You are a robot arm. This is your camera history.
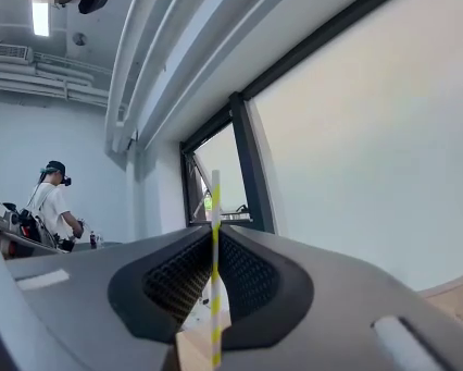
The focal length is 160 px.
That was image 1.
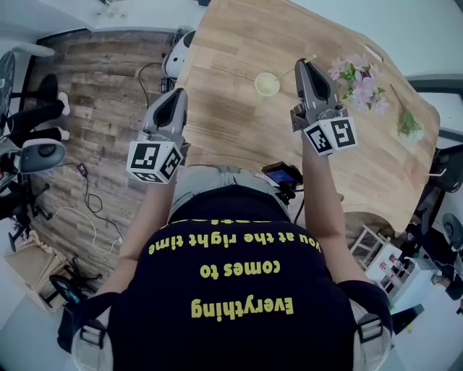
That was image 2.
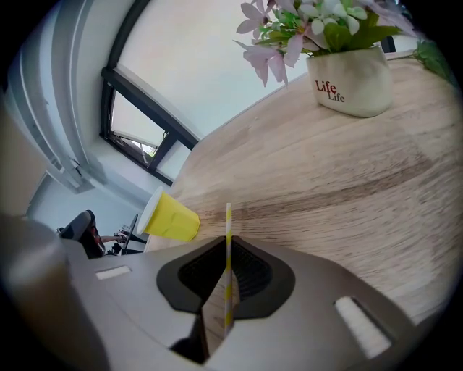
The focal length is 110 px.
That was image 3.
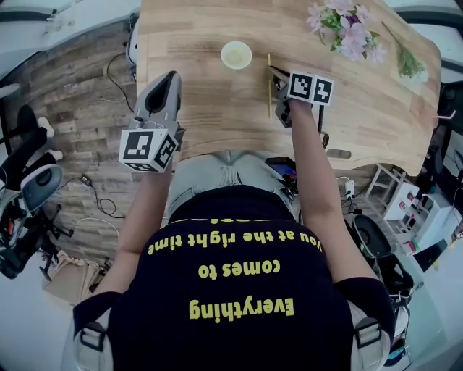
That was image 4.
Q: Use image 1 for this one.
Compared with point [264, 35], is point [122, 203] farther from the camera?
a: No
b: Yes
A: b
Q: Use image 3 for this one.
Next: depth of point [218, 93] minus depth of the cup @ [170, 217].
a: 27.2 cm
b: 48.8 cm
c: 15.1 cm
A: b
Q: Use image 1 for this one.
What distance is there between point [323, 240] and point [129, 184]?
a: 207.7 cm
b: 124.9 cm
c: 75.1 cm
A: a
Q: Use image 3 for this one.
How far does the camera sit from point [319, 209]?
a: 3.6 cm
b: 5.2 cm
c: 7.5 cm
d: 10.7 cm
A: c
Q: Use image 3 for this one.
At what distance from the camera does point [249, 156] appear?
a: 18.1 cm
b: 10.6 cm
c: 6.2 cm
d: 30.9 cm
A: a
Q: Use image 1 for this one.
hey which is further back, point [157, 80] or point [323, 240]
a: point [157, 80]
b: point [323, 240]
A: a
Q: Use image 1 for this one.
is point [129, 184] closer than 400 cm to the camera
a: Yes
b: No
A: a
